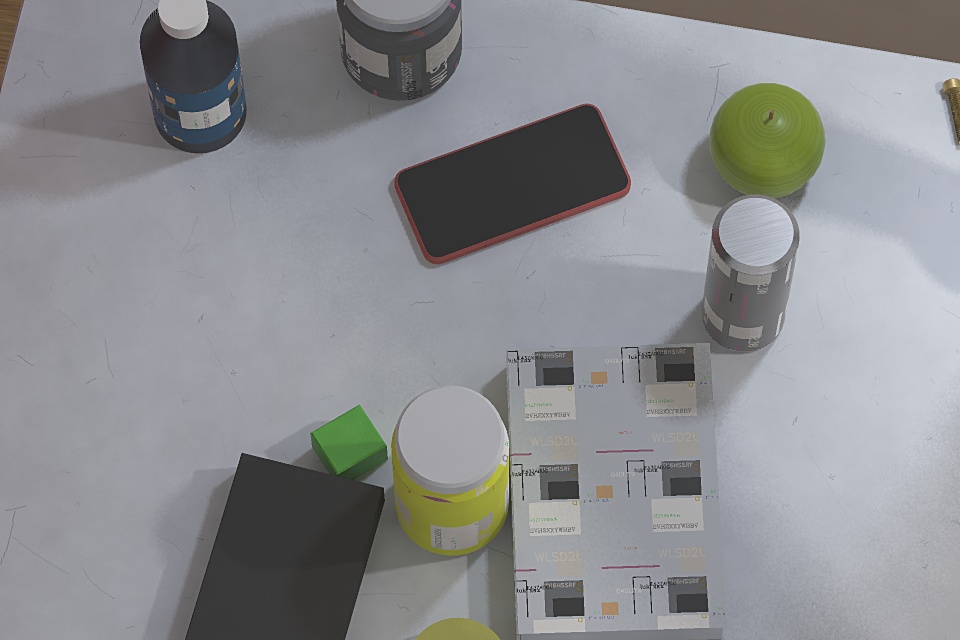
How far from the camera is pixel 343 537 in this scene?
2.327 m

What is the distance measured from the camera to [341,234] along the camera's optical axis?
2.432 meters

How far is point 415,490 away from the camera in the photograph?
7.398 feet

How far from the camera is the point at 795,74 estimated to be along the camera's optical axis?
247.4 cm

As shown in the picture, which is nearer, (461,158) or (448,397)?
(448,397)

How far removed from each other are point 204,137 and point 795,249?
403mm

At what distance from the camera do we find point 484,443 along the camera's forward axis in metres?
2.245

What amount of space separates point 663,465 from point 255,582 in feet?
0.858

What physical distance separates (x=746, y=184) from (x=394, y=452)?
0.308 m

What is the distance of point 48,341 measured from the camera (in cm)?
240.5

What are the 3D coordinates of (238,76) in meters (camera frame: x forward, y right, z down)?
(2.401, -0.153, -0.154)

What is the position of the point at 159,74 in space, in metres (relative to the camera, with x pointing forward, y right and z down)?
(2.360, -0.200, -0.153)

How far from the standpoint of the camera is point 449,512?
2.269 metres

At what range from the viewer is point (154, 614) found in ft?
7.666

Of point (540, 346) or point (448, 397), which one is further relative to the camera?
point (540, 346)

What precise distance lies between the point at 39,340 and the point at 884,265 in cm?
54.1
